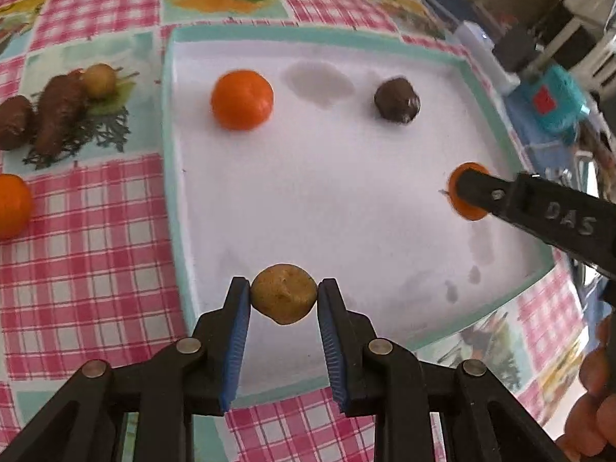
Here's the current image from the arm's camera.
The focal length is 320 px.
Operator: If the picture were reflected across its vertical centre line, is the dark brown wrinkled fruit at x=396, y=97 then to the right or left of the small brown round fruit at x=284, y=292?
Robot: left
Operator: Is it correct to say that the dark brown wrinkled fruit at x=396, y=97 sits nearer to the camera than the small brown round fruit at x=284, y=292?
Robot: no
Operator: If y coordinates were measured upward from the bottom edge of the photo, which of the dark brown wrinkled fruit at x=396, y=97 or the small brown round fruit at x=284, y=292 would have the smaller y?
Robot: the small brown round fruit
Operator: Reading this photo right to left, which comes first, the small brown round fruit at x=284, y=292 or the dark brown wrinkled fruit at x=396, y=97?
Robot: the dark brown wrinkled fruit
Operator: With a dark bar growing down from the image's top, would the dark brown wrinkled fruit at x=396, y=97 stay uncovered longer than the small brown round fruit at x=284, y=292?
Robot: no
